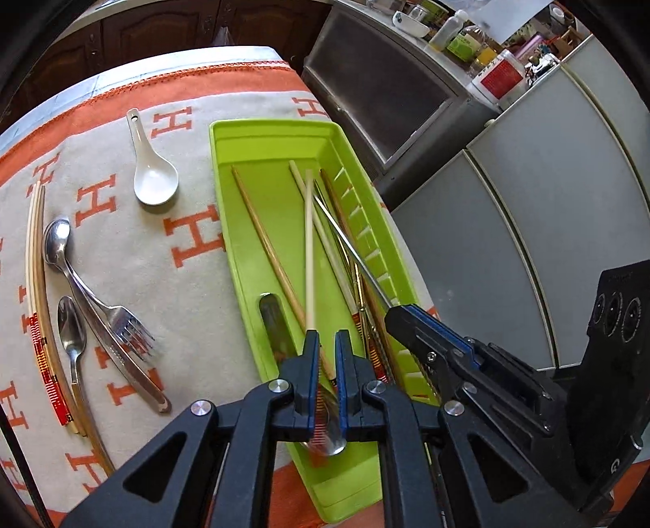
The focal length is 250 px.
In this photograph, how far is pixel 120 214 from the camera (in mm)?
151

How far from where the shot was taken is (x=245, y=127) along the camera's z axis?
0.564 ft

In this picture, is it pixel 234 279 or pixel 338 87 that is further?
pixel 338 87

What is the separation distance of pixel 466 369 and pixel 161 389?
0.584 feet

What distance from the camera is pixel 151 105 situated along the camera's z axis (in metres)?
0.189

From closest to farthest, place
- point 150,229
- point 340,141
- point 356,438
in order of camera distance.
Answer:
point 356,438 < point 150,229 < point 340,141

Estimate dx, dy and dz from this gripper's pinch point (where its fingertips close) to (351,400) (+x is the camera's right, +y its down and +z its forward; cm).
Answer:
(0.9, 0.6, -5.6)

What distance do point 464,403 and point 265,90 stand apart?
0.365m

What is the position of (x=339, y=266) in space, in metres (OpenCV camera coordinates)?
(0.013, -0.008, 0.203)

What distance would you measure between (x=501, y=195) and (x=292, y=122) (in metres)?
0.453

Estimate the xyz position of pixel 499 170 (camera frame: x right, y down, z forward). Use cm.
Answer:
(36.0, -21.5, 38.6)

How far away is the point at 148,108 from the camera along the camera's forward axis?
0.610 ft

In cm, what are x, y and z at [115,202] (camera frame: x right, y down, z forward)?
(-17.8, -6.3, 15.1)

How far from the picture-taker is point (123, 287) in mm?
139

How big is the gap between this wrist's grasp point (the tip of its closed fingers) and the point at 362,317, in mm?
68

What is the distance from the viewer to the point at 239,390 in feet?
0.493

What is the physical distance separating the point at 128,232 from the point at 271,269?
12.4 centimetres

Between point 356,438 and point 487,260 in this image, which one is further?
point 487,260

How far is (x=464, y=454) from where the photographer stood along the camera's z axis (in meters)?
0.045

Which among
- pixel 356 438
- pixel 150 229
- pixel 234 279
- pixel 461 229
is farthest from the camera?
pixel 461 229

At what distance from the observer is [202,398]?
0.139 metres

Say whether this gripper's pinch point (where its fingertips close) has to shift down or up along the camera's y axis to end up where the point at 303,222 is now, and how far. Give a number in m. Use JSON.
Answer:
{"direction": "up", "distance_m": 0.080}

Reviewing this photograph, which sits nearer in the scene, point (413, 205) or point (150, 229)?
point (150, 229)

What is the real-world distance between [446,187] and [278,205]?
1.548 ft

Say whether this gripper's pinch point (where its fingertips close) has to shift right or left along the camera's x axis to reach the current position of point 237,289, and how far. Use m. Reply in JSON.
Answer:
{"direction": "left", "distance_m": 0.045}

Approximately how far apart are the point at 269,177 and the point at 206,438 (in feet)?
0.680

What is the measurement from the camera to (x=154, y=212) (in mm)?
164
